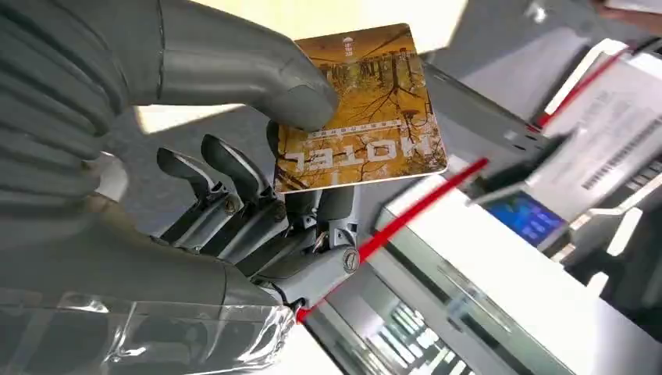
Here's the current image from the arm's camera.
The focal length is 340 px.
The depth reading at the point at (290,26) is three hundred ninety millimetres.
